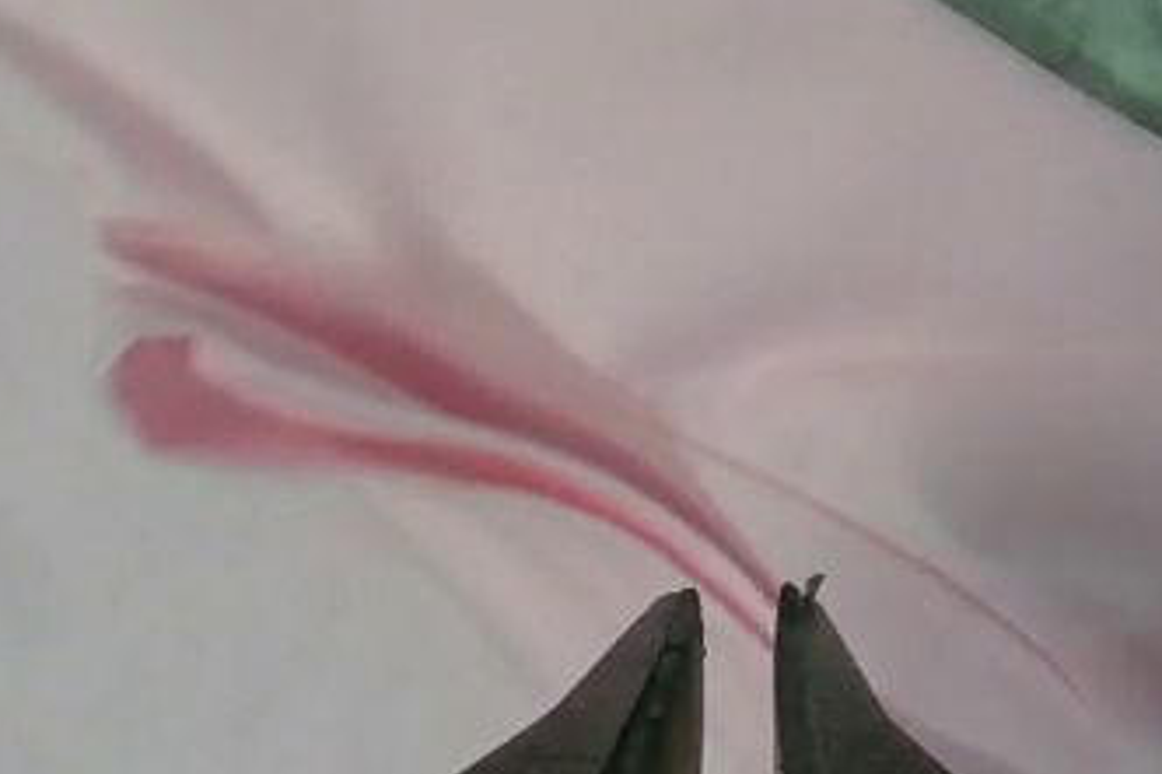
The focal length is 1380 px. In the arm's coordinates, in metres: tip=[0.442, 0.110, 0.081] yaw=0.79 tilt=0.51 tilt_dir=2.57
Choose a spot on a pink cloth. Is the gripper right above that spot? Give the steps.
Pink cloth: at (540, 201)
Spot straight below the gripper: (800, 432)
Error right in the image: about -0.037 m
Error up in the image: about 0.035 m
Image right, in the arm's axes = (cos(yaw), sin(yaw)) = (cos(0.79), sin(0.79)) = (0.704, 0.710)
Image up, in the arm's axes = (-sin(yaw), cos(yaw)) = (-0.710, 0.704)
Move = error right * image right + error up * image up = -0.037 * (0.704, 0.710) + 0.035 * (-0.710, 0.704) = (-0.051, -0.002) m
Target = tip + move = (0.442, 0.110) + (-0.051, -0.002) = (0.391, 0.108) m
Distance to move = sqrt((-0.051)^2 + (-0.002)^2) = 0.051 m
Lined up (within 0.02 m)? 0.051 >= 0.02, so no
